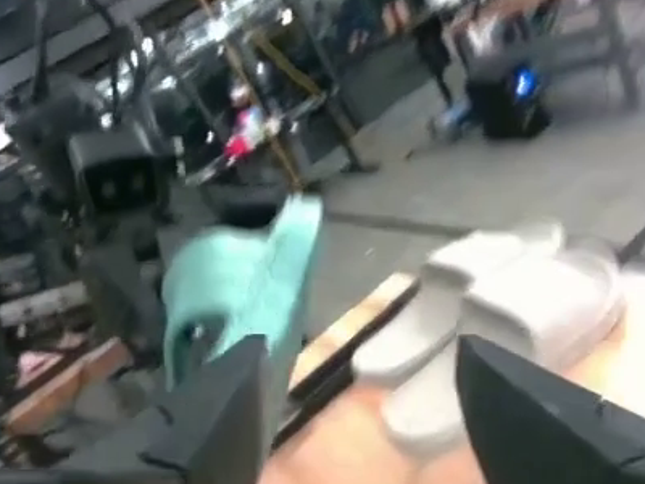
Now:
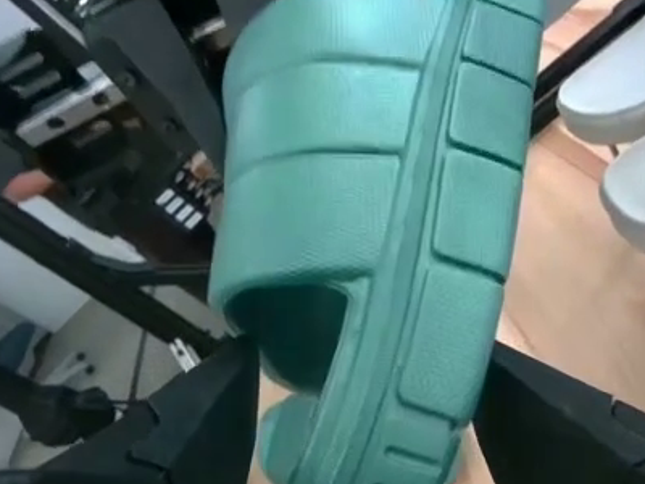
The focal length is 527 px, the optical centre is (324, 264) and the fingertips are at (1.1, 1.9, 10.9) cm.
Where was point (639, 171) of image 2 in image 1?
[399, 406]
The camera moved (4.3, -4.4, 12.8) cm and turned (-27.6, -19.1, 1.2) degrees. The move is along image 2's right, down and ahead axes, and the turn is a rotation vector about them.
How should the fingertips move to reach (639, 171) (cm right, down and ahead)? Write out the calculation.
In image 1: (399, 406)
Lens distortion: too large to triangulate
Depth ~ 26.7 cm
Right of the camera = (x - centre x) * depth / focal length = (639 - 324) * 26.7 / 527 = 16.0 cm
Down from the camera = (y - centre y) * depth / focal length = (171 - 264) * 26.7 / 527 = -4.7 cm
Offset = (right, down, depth) - fingertips = (16.0, -4.7, 26.7) - (1.1, 1.9, 10.9) = (14.9, -6.6, 15.8) cm
Between the fingers? no
